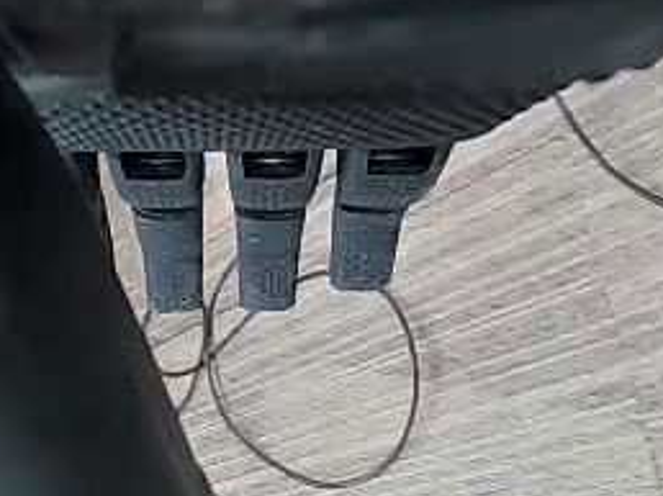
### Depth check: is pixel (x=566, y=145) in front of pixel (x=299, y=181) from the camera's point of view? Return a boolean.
false

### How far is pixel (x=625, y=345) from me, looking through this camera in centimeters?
about 68.6 cm

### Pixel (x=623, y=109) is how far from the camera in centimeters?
about 75.9 cm

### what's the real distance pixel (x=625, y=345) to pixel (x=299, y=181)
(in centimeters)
about 60.2 cm

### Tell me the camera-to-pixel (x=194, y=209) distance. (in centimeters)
about 14.2 cm

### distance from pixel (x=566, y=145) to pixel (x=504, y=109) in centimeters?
about 71.8 cm

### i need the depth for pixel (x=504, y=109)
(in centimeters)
about 8.8 cm

